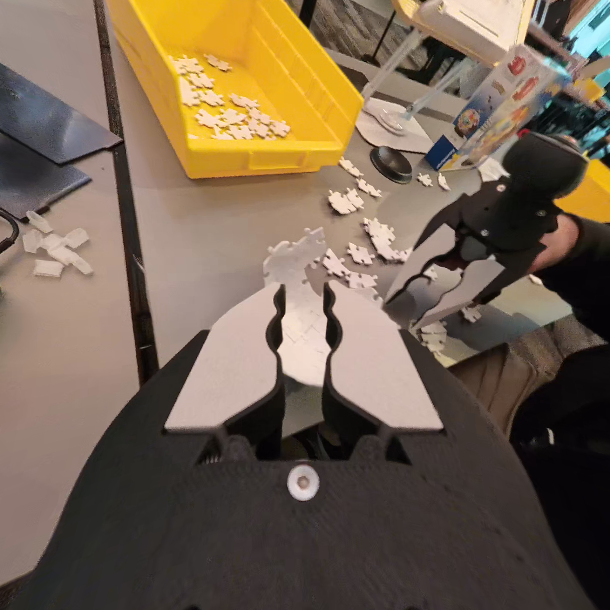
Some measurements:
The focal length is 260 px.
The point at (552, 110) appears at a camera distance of 3137 millimetres.
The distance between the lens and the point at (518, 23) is 443 millimetres.
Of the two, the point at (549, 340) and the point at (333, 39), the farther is the point at (333, 39).
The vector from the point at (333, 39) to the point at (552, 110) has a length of 2809 millimetres.
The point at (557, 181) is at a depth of 163 millimetres.
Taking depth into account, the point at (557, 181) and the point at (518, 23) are 538 millimetres apart.
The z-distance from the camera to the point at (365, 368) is 78 millimetres.
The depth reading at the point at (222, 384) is 73 millimetres.
